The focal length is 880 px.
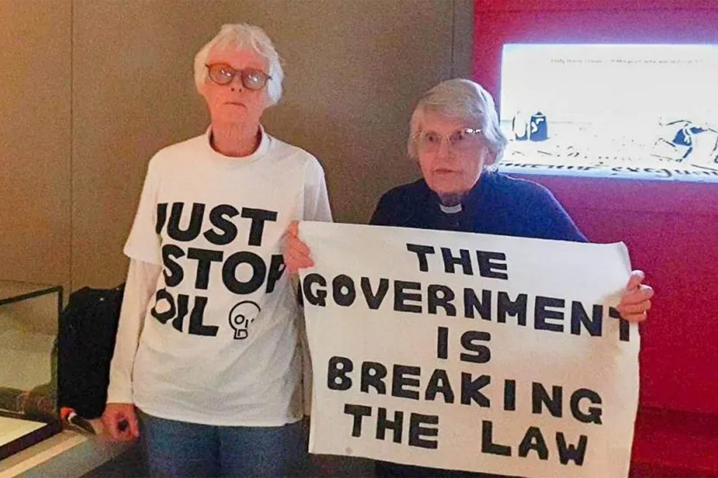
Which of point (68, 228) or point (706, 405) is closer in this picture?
point (706, 405)

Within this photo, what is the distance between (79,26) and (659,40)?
1.66 metres

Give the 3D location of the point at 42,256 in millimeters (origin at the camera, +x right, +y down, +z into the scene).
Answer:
(-1001, 56, 2803)

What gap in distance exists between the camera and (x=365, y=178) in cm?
242

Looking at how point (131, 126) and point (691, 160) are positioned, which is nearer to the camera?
point (691, 160)

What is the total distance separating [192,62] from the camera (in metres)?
2.55

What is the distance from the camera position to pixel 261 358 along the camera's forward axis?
189cm

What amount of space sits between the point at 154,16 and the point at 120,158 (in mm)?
435

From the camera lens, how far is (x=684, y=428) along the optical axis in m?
2.04

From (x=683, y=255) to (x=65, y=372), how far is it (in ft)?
4.79

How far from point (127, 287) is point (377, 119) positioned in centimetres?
82

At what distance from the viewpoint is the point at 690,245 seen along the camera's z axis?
79.4 inches

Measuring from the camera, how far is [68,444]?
199 centimetres

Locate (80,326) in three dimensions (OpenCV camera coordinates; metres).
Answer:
(-0.66, 0.21, 2.10)

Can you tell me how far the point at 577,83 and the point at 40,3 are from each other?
163 cm

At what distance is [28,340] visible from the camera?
80.4 inches

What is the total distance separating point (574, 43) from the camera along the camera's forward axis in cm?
202

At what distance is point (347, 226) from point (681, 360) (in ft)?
2.79

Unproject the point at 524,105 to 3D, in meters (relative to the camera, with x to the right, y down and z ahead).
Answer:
(0.39, -0.32, 2.10)

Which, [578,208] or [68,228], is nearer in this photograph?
[578,208]

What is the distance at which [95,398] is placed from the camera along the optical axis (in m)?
2.08
